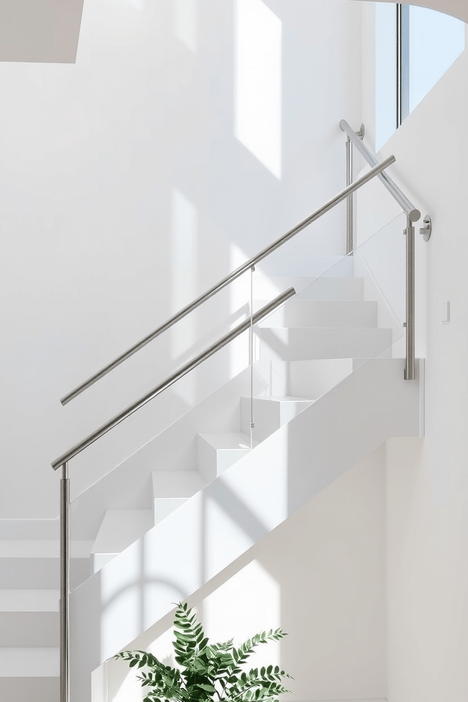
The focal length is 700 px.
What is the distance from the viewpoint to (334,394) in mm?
3062

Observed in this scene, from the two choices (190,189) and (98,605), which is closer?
(98,605)

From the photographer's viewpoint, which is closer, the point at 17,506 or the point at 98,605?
the point at 98,605

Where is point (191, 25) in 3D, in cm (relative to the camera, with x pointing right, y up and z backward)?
(-28, 209, -458)

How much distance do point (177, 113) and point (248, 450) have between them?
250cm

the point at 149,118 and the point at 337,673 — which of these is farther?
the point at 149,118

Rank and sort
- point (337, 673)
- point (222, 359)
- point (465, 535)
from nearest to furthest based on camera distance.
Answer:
point (465, 535) → point (337, 673) → point (222, 359)

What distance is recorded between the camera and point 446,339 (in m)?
2.88

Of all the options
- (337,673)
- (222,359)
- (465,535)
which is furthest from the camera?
(222,359)

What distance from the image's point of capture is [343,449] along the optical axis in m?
3.04

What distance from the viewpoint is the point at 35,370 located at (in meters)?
4.33

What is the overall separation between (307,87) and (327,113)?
211 mm

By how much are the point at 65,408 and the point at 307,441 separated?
1900 mm

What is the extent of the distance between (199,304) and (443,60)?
1728 mm

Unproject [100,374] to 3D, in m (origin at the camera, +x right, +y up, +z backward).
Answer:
(-0.69, -0.12, -3.63)

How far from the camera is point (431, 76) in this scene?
3.59 metres

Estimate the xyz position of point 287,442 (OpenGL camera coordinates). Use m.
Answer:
(0.23, -0.39, -3.01)

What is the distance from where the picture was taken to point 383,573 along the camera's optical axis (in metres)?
3.79

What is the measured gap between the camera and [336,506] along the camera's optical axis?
3.79m

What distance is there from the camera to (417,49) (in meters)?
3.84

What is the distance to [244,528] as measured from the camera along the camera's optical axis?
2.97 m

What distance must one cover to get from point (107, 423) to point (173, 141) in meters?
2.26

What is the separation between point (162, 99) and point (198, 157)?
0.43 m
